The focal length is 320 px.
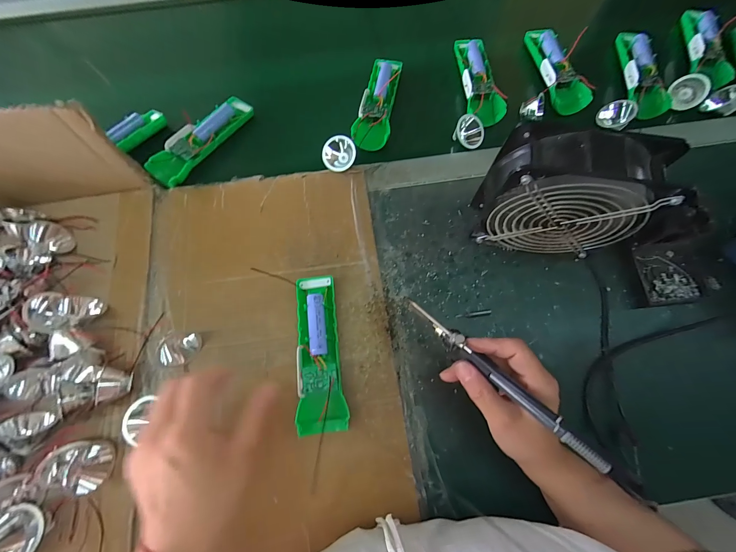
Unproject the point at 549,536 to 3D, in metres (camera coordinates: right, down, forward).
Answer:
(0.140, 0.200, 0.243)

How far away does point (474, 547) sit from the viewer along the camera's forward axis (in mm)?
224

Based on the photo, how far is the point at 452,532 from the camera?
251 mm

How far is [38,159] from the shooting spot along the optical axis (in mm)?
338

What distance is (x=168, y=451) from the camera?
0.210 metres

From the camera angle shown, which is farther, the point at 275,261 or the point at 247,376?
the point at 275,261

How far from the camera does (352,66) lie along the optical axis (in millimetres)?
531

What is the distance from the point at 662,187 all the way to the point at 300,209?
13.78 inches

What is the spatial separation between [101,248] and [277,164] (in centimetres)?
40.0

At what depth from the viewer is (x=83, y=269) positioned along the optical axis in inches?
14.11

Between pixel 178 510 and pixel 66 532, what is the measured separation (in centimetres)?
17.5

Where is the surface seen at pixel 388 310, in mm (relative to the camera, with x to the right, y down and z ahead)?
(24, 39, 364)

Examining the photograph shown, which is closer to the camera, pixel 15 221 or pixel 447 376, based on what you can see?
pixel 447 376

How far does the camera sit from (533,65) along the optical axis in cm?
43.7

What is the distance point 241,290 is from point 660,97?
539 millimetres

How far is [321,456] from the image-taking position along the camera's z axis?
316 mm

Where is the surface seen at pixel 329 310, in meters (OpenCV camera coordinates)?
(-0.042, 0.038, 0.351)

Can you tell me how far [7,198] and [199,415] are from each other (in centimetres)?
38.2

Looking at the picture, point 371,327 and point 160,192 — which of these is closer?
point 371,327

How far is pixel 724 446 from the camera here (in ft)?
1.328

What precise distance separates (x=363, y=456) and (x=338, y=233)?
0.810 ft
